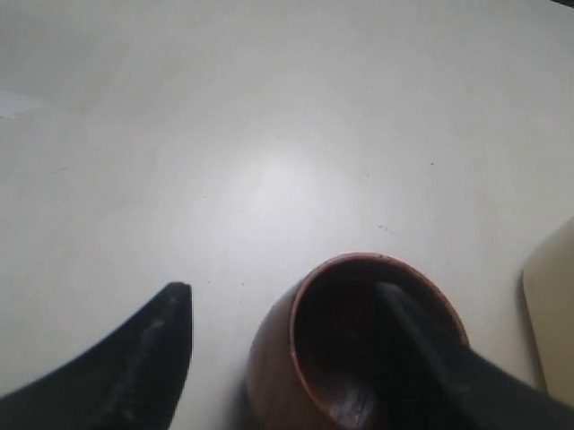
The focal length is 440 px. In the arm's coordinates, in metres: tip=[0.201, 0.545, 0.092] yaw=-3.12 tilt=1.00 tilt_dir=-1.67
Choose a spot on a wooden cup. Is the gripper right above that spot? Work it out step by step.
Wooden cup: pixel (279, 358)
Where the gripper would land: (255, 367)
Error right in the image: about 0.006 m
Error up in the image: about -0.001 m
Image right, in the arm's axes = (cos(yaw), sin(yaw)) = (cos(-3.12), sin(-3.12)) = (-1.000, -0.022)
Image up, in the arm's axes = (-sin(yaw), cos(yaw)) = (0.022, -1.000)
Move = error right * image right + error up * image up = 0.006 * (-1.000, -0.022) + (-0.001) * (0.022, -1.000) = (-0.006, 0.001) m
Goal = tip + move = (0.201, 0.545) + (-0.006, 0.001) = (0.195, 0.546) m
Distance to move = sqrt((-0.006)^2 + 0.001^2) = 0.006 m
Lined up (within 0.02 m)? 0.006 < 0.02, so yes
